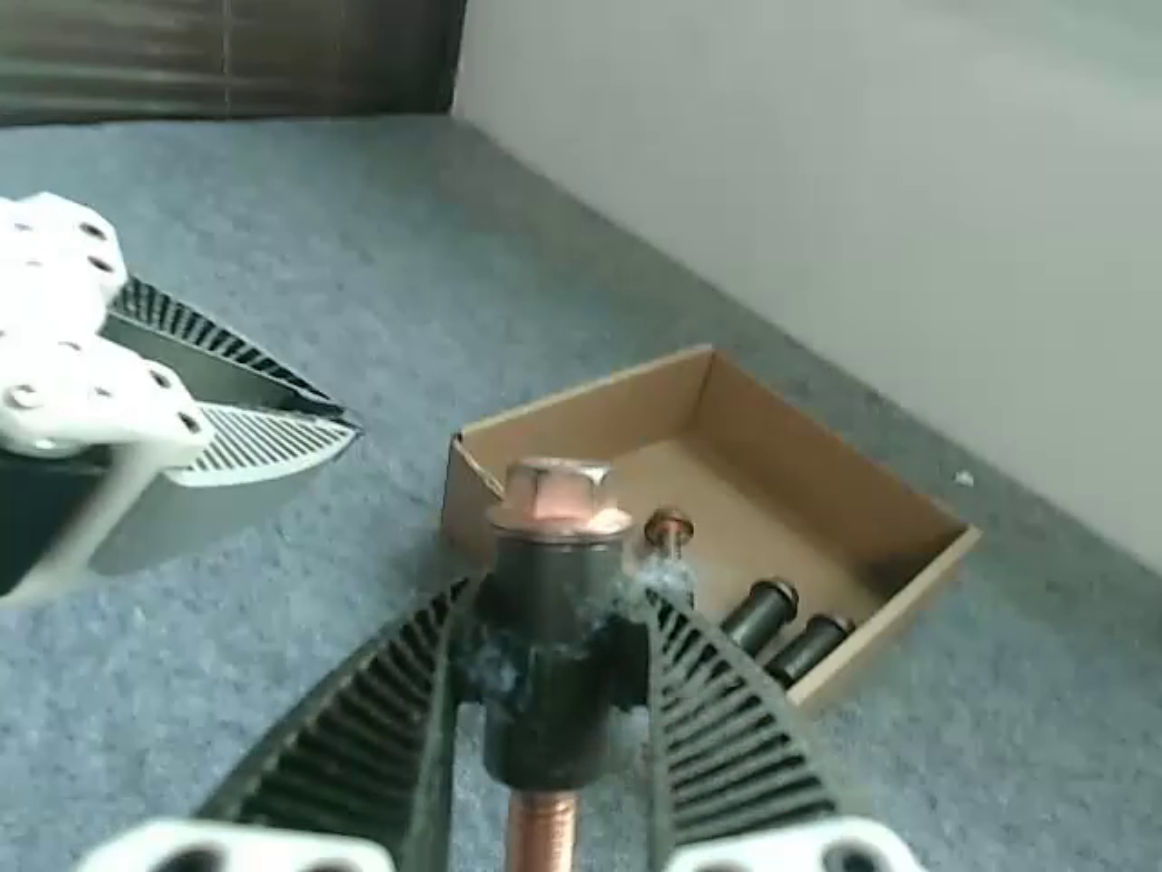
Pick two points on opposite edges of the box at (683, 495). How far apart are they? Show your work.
True span: about 17.0 cm
Opposite edges: (498, 415), (924, 600)
Span in the image = sqrt((924 - 498)^2 + (600 - 415)^2) = 464 px
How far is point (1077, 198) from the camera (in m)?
0.40
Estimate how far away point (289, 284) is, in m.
0.46
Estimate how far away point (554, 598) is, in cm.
10.7
